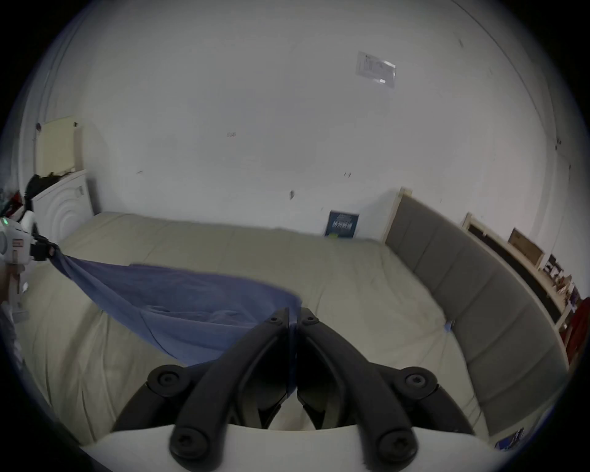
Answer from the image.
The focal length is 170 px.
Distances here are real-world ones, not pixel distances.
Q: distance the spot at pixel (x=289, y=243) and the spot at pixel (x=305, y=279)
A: About 25.4 centimetres.
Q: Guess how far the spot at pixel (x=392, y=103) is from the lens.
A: About 64.8 centimetres.
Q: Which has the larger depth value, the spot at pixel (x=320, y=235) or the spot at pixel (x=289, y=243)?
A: The spot at pixel (x=320, y=235).
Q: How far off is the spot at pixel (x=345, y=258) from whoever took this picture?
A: About 74.3 centimetres.
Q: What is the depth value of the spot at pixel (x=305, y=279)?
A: About 59.5 centimetres.
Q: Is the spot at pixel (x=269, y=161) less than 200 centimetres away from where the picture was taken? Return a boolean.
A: True
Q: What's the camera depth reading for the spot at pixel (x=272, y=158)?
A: About 80.5 centimetres.
